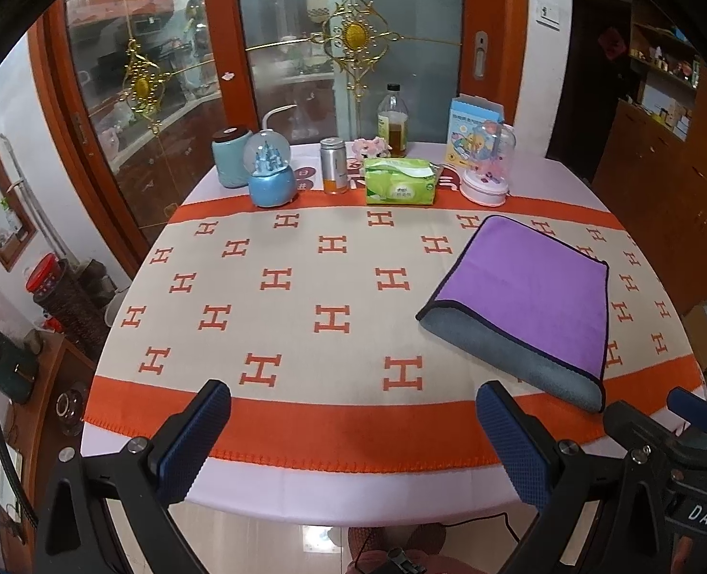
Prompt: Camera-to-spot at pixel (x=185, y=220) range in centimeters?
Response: 57.6 cm.

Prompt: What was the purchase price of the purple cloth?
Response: Cannot be determined from the photo.

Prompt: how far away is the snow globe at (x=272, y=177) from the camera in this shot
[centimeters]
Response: 53.0 cm.

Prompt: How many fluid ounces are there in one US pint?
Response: There are 16 US fluid ounces in one US pint.

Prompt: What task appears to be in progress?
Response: It appears that a pair of grippers is about to handle or fold the purple and grey cloth on the table.

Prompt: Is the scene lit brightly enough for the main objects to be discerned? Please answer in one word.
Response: Yes

